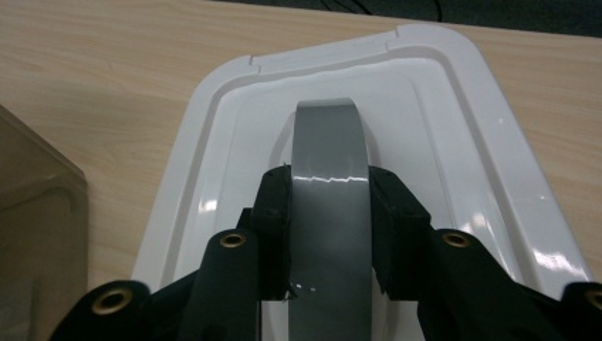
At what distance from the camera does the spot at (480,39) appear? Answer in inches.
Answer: 9.1
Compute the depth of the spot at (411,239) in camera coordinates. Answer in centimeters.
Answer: 7.3
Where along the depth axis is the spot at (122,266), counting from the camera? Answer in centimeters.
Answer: 17.9
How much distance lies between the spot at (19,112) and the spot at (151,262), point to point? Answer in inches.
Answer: 7.7
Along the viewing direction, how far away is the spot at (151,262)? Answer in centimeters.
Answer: 17.3
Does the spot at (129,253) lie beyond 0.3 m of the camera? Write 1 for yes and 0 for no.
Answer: 0
